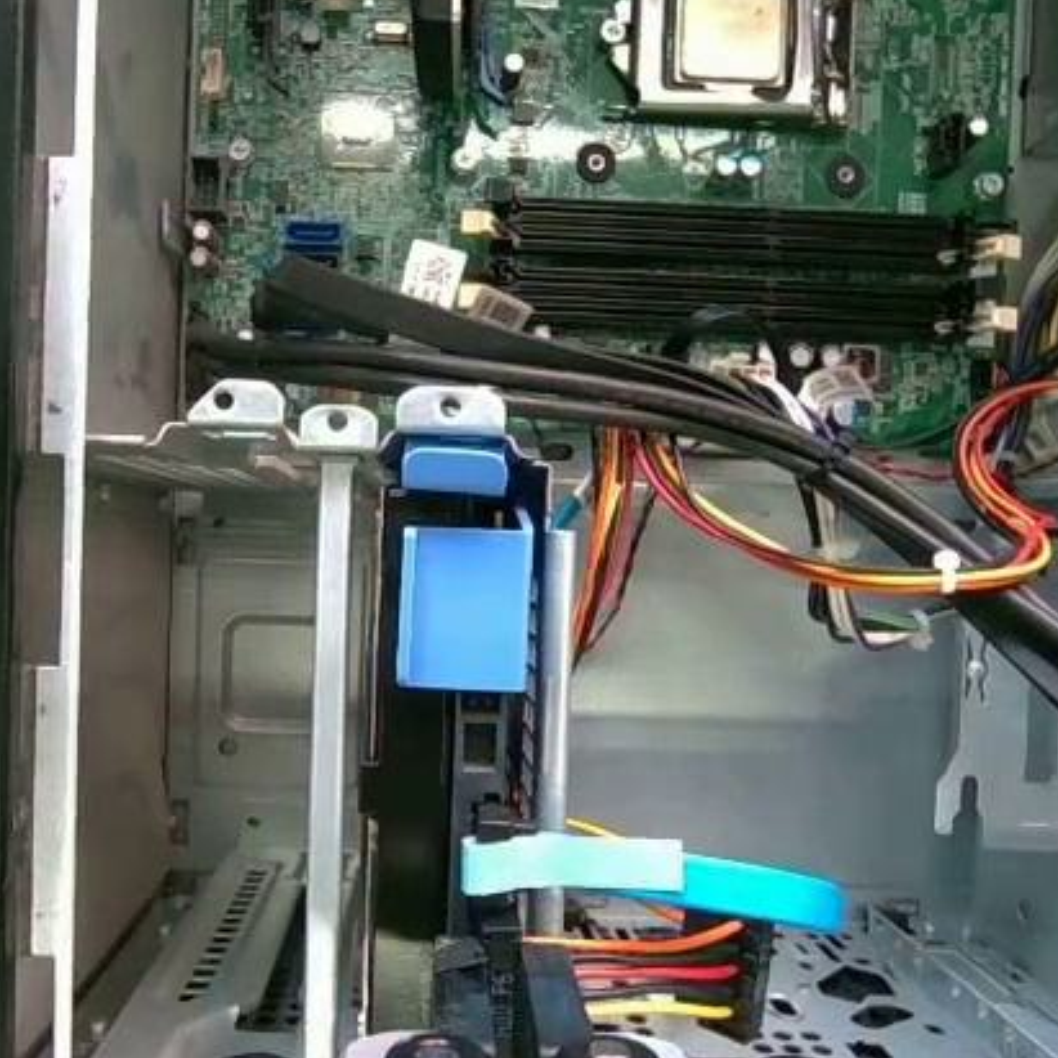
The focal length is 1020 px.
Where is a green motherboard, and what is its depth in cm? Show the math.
Position in the image: (317, 129)
Edge pixels: (194, 139), (1007, 139)
Size in pixels = 1007 - 194 = 813 px
True size ≈ 24.5 cm
Distance = focal length * true size / size in pixels = 1020 * 24.5 / 813 = 30.7 cm
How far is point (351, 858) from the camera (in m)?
0.172
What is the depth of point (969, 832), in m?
0.272
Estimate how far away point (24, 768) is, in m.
0.152
